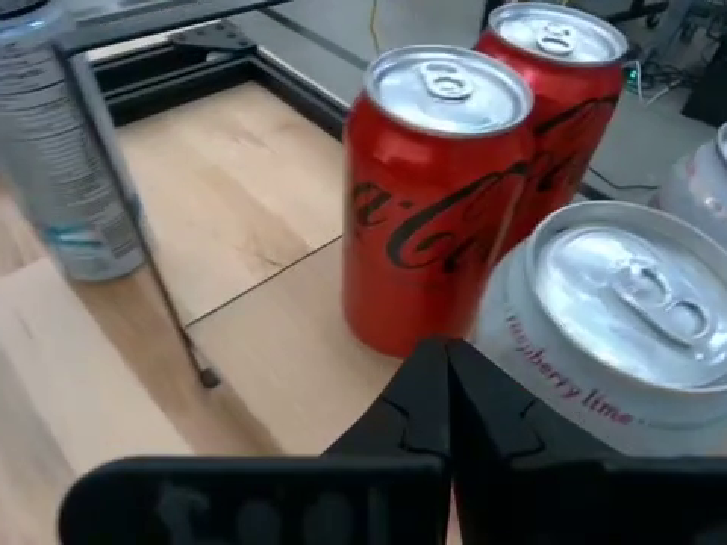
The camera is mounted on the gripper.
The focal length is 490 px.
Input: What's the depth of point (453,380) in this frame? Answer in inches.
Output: 3.3 in
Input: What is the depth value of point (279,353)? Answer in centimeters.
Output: 22.6 cm
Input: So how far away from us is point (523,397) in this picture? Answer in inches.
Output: 2.9 in
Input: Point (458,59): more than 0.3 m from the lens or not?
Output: no
